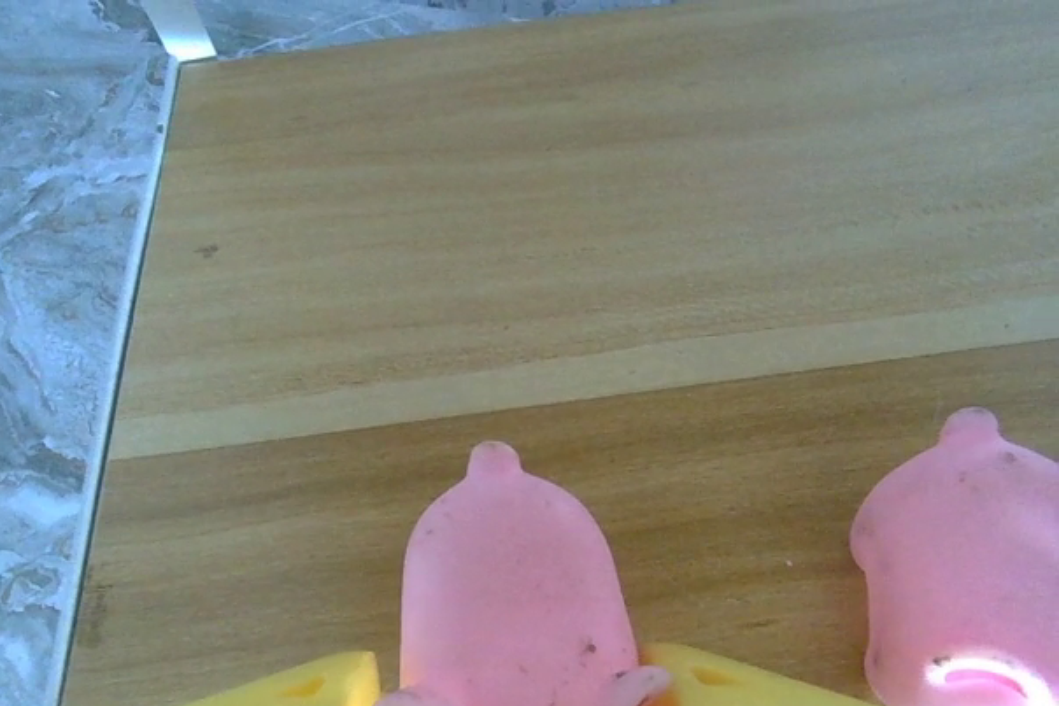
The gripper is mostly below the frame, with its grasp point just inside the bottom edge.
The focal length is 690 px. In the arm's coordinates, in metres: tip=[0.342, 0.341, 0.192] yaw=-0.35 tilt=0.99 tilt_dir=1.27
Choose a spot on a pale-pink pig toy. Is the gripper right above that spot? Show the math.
Pale-pink pig toy: pixel (523, 692)
Where the gripper would land: (508, 680)
Gap right in the image ≈ 0.003 m
Gap up in the image ≈ -0.005 m
Image right, in the arm's axes = (cos(yaw), sin(yaw)) = (cos(-0.35), sin(-0.35)) = (0.939, -0.343)
Image up, in the arm's axes = (-sin(yaw), cos(yaw)) = (0.343, 0.939)
Move = gap right * image right + gap up * image up = 0.003 * (0.939, -0.343) + (-0.005) * (0.343, 0.939) = (0.001, -0.006) m
Target = tip + move = (0.342, 0.341) + (0.001, -0.006) = (0.343, 0.335) m
Length of the move = sqrt(0.001^2 + (-0.006)^2) = 0.006 m
Lined up (within 0.02 m)? 0.006 < 0.02, so yes
